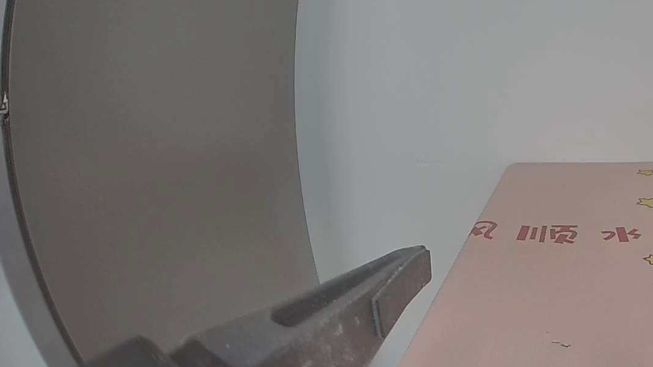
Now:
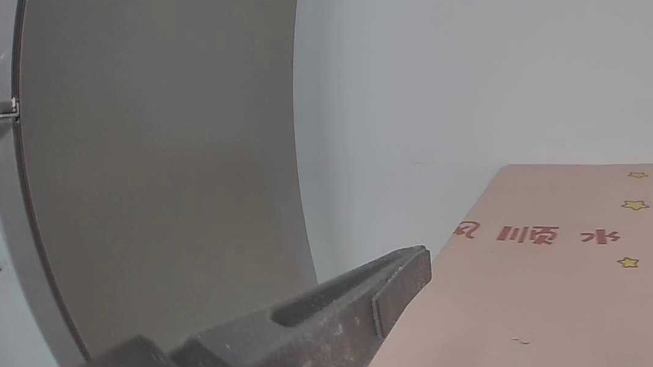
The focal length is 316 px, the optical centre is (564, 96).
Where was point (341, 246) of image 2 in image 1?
[342, 247]
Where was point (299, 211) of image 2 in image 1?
[300, 212]
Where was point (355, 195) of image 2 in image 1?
[356, 195]
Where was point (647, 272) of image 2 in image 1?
out of view
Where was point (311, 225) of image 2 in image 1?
[311, 226]
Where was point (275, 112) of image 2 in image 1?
[276, 110]
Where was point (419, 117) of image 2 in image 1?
[423, 114]
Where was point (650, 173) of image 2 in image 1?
out of view
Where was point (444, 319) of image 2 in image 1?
[475, 324]
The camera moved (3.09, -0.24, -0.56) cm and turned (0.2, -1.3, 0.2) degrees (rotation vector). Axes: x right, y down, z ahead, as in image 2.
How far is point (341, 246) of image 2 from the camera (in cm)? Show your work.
Match in image 1: (342, 247)
Lens distortion: too large to triangulate
Estimated depth ≈ 67.0 cm
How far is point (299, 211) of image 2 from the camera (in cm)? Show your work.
Match in image 1: (300, 212)
Lens distortion: too large to triangulate
Estimated depth ≈ 46.0 cm
